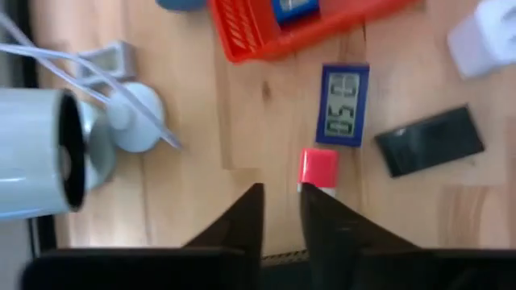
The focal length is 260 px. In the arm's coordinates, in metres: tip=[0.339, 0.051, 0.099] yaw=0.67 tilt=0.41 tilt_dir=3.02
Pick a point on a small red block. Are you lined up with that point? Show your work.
Small red block: pixel (318, 170)
Going straight down, the gripper lands at: (309, 166)
Gap right in the picture ≈ 0.007 m
Gap up in the picture ≈ -0.003 m
Picture right, in the arm's axes = (cos(yaw), sin(yaw)) = (cos(0.67), sin(0.67)) = (0.784, 0.621)
Picture up, in the arm's axes = (-sin(yaw), cos(yaw)) = (-0.621, 0.784)
Move = gap right * picture right + gap up * picture up = 0.007 * (0.784, 0.621) + (-0.003) * (-0.621, 0.784) = (0.007, 0.002) m
Goal = tip + move = (0.339, 0.051) + (0.007, 0.002) = (0.346, 0.053) m
Distance to move = sqrt(0.007^2 + 0.002^2) = 0.007 m
Lined up (within 0.02 m)? 0.007 < 0.02, so yes
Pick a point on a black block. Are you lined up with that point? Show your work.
Black block: pixel (430, 140)
Going straight down, the gripper lands at: (309, 166)
Gap right in the picture ≈ 0.083 m
Gap up in the picture ≈ 0.020 m
Picture right, in the arm's axes = (cos(yaw), sin(yaw)) = (cos(0.67), sin(0.67)) = (0.784, 0.621)
Picture up, in the arm's axes = (-sin(yaw), cos(yaw)) = (-0.621, 0.784)
Move = gap right * picture right + gap up * picture up = 0.083 * (0.784, 0.621) + 0.020 * (-0.621, 0.784) = (0.053, 0.067) m
Goal = tip + move = (0.339, 0.051) + (0.053, 0.067) = (0.392, 0.118) m
Distance to move = sqrt(0.053^2 + 0.067^2) = 0.085 m
Lined up (within 0.02 m)? 0.085 >= 0.02, so no
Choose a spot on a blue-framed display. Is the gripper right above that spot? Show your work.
Blue-framed display: pixel (343, 105)
Going straight down, the gripper lands at: (309, 166)
Gap right in the picture ≈ 0.024 m
Gap up in the picture ≈ 0.046 m
Picture right, in the arm's axes = (cos(yaw), sin(yaw)) = (cos(0.67), sin(0.67)) = (0.784, 0.621)
Picture up, in the arm's axes = (-sin(yaw), cos(yaw)) = (-0.621, 0.784)
Move = gap right * picture right + gap up * picture up = 0.024 * (0.784, 0.621) + 0.046 * (-0.621, 0.784) = (-0.010, 0.051) m
Goal = tip + move = (0.339, 0.051) + (-0.010, 0.051) = (0.329, 0.102) m
Distance to move = sqrt((-0.010)^2 + 0.051^2) = 0.052 m
Lined up (within 0.02 m)? 0.052 >= 0.02, so no
